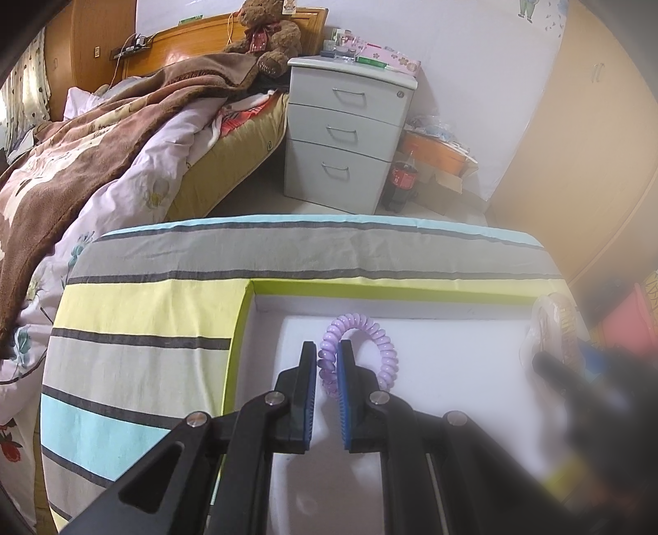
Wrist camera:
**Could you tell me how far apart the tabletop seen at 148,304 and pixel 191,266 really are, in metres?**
I'd say 0.043 m.

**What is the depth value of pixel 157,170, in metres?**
Around 0.347 m.

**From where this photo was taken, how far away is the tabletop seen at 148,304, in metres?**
0.148 m or so.

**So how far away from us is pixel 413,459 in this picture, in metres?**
0.046 m.

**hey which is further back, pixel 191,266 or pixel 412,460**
I think pixel 191,266.

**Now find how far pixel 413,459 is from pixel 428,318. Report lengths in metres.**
My estimate is 0.137 m.

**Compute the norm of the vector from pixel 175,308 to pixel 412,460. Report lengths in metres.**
My estimate is 0.161 m.

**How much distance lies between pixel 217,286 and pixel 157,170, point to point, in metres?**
About 0.354 m apart.

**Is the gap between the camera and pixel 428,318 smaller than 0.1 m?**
Nope

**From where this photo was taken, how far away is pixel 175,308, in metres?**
0.149 m or so.

